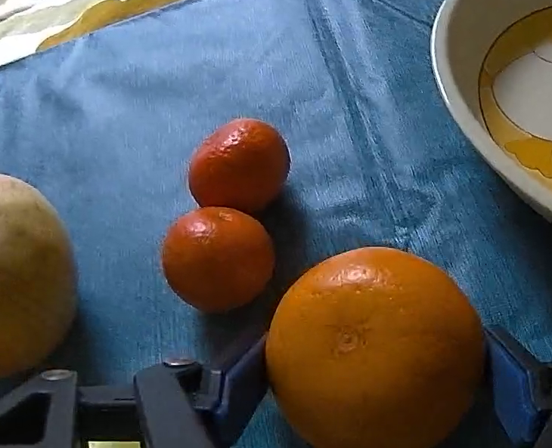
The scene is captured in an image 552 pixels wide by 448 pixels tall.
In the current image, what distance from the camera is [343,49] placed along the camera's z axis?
0.266 m

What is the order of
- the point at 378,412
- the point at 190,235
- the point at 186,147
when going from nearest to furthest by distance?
the point at 378,412, the point at 190,235, the point at 186,147

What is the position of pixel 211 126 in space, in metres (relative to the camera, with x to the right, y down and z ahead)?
(-0.030, -0.044, 0.253)

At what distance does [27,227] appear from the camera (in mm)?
173

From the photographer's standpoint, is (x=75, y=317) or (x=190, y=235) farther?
(x=75, y=317)

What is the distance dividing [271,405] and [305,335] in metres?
0.054

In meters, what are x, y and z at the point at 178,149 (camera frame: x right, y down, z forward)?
(-0.044, -0.033, 0.250)

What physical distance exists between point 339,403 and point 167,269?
0.274 ft

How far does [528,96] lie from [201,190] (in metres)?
0.140

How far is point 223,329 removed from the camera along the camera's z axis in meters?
0.193

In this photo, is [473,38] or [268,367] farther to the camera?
[473,38]

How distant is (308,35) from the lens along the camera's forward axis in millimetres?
279

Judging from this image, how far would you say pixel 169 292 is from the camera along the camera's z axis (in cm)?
20.7

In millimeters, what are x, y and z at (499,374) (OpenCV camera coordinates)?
(49, 35, 117)

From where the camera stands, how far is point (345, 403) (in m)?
0.121

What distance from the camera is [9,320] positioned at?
165mm

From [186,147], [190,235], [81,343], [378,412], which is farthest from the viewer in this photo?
[186,147]

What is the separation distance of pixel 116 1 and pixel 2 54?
0.638ft

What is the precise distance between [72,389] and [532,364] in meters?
0.090

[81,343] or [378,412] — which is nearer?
[378,412]

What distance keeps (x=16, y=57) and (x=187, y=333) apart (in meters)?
0.685

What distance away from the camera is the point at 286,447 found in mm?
163

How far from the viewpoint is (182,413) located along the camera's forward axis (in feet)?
0.297
